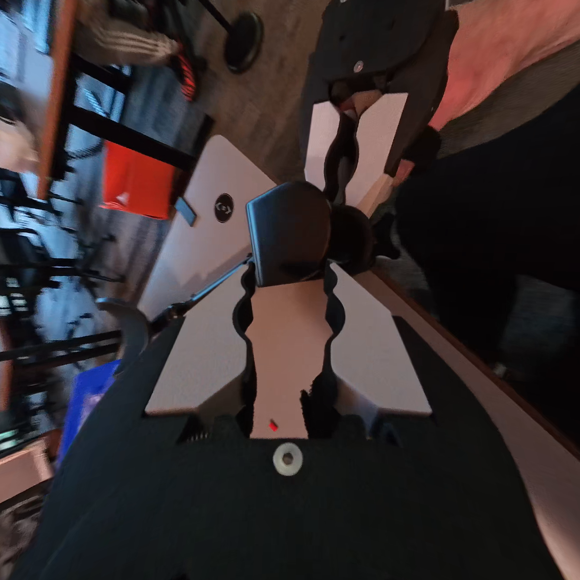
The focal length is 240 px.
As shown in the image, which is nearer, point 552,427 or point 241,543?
point 241,543

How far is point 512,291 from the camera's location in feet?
1.648

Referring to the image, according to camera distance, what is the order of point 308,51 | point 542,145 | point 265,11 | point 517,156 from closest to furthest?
point 542,145 < point 517,156 < point 308,51 < point 265,11

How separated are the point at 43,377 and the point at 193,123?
3.886m

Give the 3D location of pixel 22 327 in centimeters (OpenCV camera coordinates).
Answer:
(-190.9, 27.1, 173.8)

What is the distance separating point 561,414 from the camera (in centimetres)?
26.6

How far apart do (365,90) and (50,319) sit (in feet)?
15.364

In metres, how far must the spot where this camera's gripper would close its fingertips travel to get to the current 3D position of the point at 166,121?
1.967

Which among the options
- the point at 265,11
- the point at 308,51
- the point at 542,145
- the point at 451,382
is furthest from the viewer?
the point at 265,11

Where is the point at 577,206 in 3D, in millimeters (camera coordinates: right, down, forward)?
(301, -87, 255)

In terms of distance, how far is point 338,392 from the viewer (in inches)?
2.73

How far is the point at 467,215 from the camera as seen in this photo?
34.9cm

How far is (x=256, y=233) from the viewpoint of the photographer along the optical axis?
0.541ft

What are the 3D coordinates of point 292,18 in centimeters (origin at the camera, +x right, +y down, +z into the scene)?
(1.0, -116.3, 104.3)

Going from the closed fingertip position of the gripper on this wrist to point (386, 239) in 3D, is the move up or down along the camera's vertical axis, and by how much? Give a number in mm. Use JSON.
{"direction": "up", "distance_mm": 32}

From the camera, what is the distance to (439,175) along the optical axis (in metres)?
0.376

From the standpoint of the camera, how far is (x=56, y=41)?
791 millimetres

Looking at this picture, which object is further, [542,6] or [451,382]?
[542,6]

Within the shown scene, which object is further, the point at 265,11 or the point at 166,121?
the point at 166,121

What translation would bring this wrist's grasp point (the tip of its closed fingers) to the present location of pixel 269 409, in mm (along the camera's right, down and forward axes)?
(-24, 154, 130)

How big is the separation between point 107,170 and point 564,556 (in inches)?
83.22

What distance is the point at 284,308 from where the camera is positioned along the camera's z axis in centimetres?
25.9

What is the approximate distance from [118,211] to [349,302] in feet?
8.265

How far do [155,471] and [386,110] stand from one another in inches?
7.31

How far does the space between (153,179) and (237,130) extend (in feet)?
1.998

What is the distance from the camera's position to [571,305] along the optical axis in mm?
645

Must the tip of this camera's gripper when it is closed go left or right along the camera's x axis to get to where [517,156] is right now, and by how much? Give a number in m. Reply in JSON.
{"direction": "right", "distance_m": 0.273}
